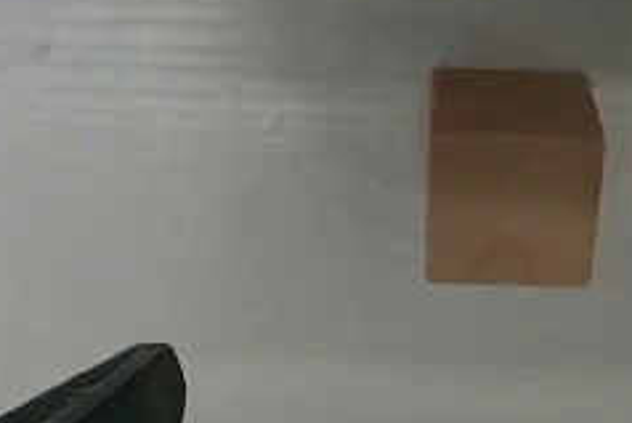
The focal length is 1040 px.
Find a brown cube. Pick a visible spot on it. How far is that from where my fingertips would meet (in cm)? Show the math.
Where the fingertips would meet: pixel (426, 371), depth ≈ 14.9 cm
Brown cube: pixel (513, 137), depth ≈ 17.2 cm
Ahead = object depth - fingertip depth = 17.2 - 14.9 = 2.3 cm
Right of the fingertips ≈ 1.4 cm
Down from the fingertips ≈ -3.6 cm
Distance = √(ahead² + right² + down²) = √(2.3² + 1.4² + (-3.6)²) = 4.5 cm
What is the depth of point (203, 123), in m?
0.202
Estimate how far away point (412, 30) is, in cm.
19.3
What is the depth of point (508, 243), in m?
0.182
